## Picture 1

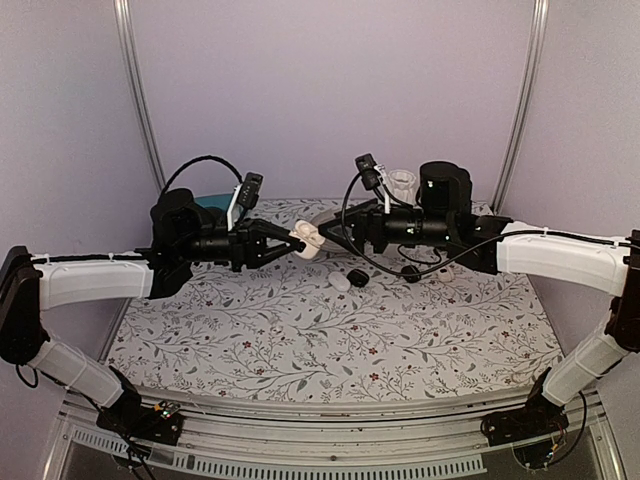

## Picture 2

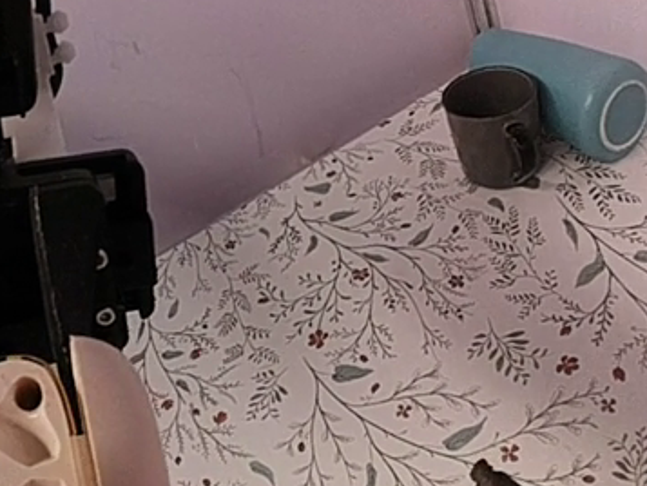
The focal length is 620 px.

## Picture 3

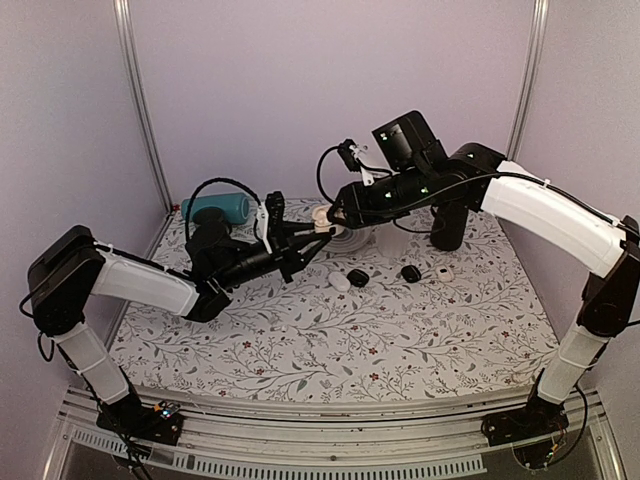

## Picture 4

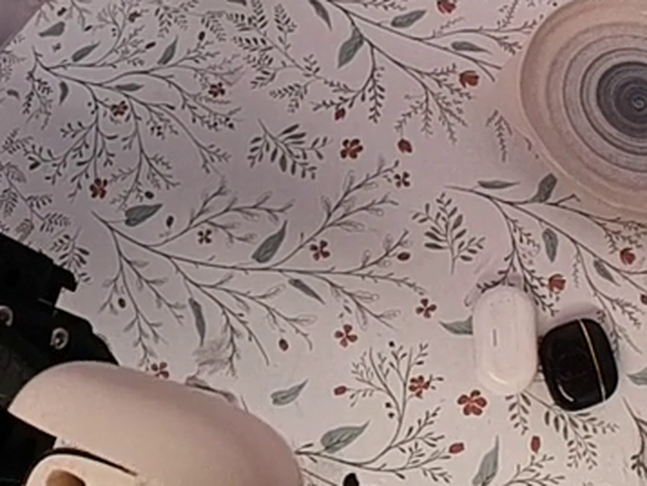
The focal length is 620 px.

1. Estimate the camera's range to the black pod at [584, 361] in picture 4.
345 mm
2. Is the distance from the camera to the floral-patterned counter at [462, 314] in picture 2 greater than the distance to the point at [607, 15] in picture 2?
no
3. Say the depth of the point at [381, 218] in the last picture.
425 mm
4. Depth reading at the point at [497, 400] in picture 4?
369 mm
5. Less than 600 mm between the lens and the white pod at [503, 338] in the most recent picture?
yes
